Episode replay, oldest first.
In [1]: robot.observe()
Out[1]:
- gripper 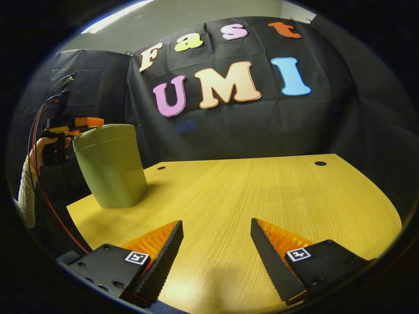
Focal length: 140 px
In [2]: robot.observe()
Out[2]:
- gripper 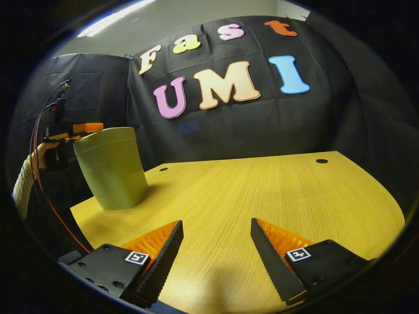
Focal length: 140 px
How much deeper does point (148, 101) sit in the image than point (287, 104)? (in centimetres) 36
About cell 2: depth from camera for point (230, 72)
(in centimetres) 64
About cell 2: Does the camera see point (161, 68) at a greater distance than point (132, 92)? No
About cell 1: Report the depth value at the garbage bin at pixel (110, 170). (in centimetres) 35
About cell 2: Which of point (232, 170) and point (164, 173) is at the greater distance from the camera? point (164, 173)
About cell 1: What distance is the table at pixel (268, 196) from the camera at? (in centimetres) 33
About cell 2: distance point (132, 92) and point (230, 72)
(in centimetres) 86
